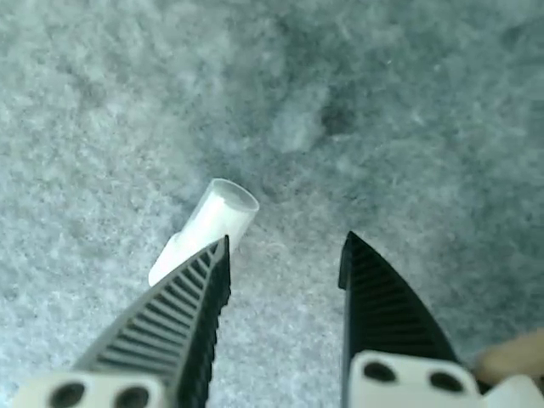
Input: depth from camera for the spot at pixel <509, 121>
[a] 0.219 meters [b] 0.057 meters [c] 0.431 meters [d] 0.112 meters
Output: [d] 0.112 meters
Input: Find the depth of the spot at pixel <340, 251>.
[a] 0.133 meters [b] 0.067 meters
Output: [a] 0.133 meters
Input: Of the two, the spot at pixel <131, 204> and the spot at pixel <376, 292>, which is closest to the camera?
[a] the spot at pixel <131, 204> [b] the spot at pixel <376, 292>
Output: [b] the spot at pixel <376, 292>
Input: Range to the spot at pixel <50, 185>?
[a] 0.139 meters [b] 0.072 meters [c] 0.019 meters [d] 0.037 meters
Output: [a] 0.139 meters
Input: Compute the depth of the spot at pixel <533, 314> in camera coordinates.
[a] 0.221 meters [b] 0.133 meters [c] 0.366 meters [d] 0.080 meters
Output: [b] 0.133 meters
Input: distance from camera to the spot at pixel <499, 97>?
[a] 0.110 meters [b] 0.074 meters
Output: [a] 0.110 meters
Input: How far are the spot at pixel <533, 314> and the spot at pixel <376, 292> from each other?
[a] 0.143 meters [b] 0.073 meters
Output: [b] 0.073 meters
